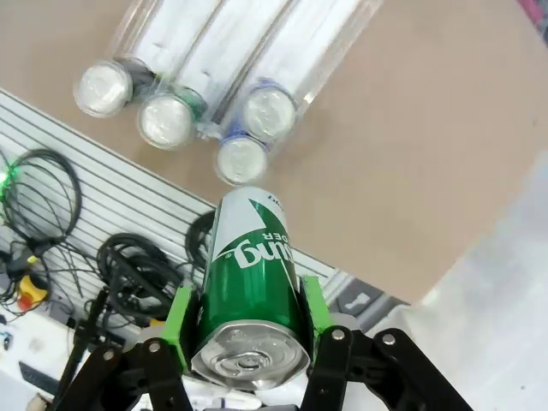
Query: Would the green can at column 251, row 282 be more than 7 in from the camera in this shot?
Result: no
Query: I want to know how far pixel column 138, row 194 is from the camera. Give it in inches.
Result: around 23.6 in
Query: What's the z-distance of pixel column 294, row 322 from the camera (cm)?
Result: around 11.8 cm
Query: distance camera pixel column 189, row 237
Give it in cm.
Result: around 64.2 cm
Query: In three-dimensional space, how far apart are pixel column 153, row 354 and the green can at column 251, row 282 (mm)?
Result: around 51 mm
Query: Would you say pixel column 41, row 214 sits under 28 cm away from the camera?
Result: no
